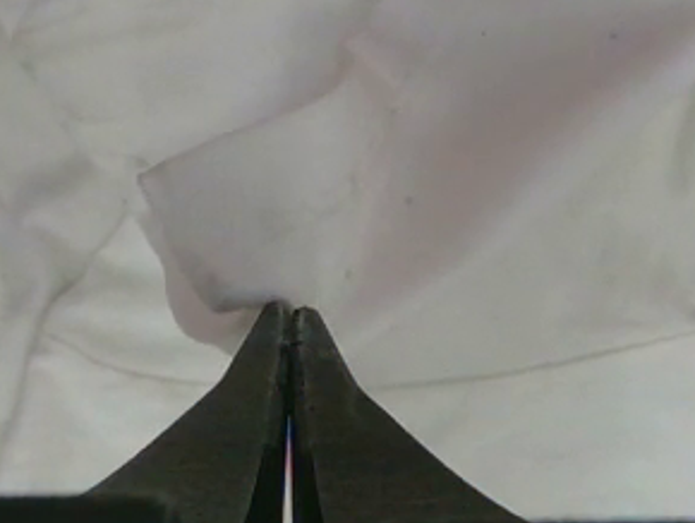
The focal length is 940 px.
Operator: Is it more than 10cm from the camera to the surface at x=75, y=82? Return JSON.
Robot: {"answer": true}
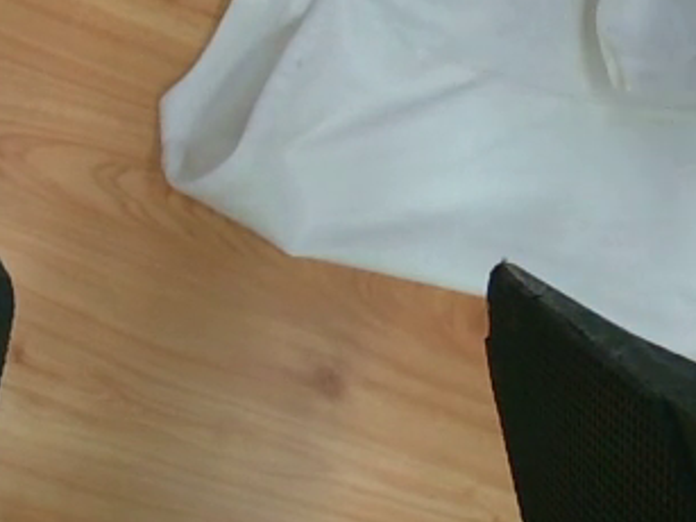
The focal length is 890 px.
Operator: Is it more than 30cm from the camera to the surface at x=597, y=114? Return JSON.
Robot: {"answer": true}
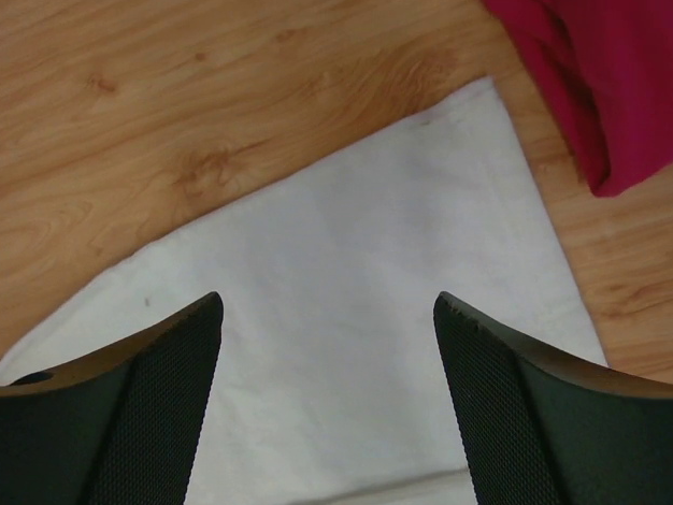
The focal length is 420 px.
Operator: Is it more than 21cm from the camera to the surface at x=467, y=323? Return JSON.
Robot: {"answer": false}
